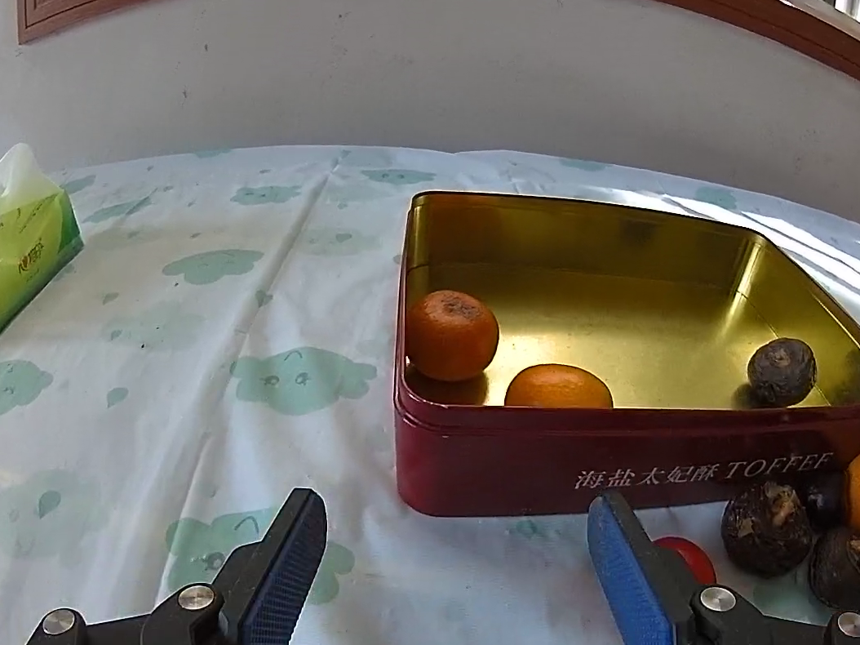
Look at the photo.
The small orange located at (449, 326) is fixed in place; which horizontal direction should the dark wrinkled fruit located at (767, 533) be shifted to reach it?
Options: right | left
left
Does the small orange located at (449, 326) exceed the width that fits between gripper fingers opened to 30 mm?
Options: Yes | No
Yes
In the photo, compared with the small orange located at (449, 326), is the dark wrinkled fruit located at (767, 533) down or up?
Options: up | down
down
